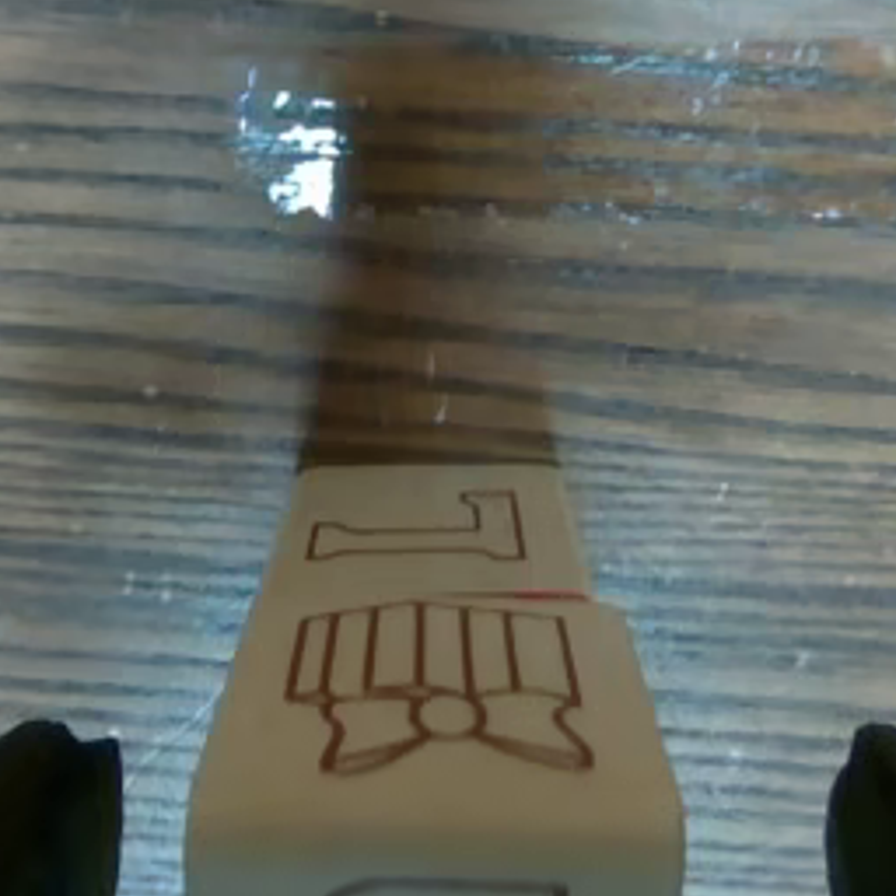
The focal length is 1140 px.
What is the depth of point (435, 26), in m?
0.112
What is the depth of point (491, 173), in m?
0.116
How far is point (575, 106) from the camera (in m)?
0.114
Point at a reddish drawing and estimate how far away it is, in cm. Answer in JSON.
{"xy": [418, 670], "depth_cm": 8.4}
